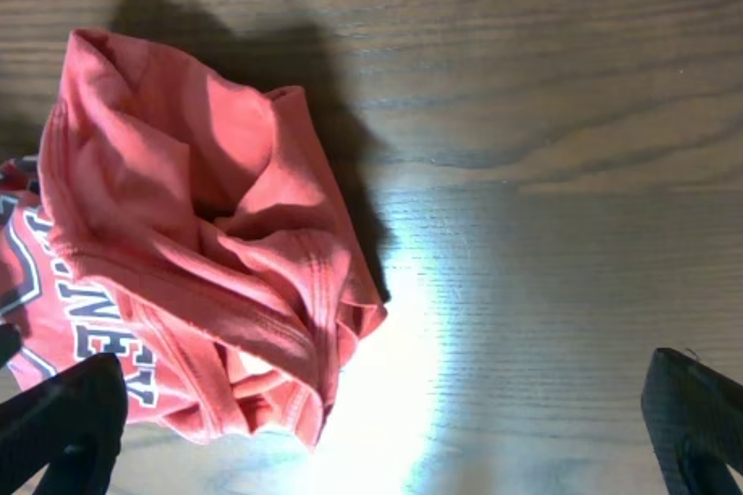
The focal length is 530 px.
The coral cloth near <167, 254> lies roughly sixteen centimetres from the fingertips.
